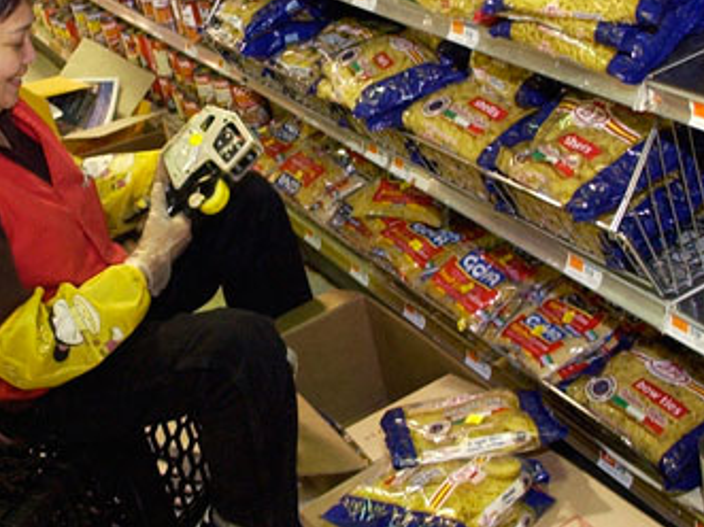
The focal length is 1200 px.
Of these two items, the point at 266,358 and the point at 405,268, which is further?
the point at 405,268

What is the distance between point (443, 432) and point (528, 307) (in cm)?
44

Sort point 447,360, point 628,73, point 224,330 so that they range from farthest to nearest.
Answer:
point 447,360
point 224,330
point 628,73

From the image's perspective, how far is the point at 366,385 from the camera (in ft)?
10.2

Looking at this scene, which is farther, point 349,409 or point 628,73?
point 349,409

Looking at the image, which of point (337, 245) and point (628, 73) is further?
point (337, 245)

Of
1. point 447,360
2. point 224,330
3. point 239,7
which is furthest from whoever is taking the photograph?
point 239,7

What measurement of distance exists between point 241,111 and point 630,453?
1894 millimetres

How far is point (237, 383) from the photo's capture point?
7.34 feet

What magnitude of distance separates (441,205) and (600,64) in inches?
42.4

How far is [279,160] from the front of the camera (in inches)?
140

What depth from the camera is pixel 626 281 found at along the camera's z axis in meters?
2.16

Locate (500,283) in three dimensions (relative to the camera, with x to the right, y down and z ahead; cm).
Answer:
(34, 5, 271)

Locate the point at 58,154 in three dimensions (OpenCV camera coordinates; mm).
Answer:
(-612, -228, 2513)

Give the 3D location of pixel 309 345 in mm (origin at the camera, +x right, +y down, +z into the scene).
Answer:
(-104, 200, 2935)

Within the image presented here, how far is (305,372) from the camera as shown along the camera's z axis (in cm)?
297

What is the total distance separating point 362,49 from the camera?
2.86 meters

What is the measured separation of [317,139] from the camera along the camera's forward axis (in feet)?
11.5

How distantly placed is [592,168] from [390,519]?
71cm

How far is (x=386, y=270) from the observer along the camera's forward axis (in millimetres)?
3106

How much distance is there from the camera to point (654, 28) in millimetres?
1904

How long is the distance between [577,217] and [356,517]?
26.0 inches

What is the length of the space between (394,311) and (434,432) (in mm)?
810
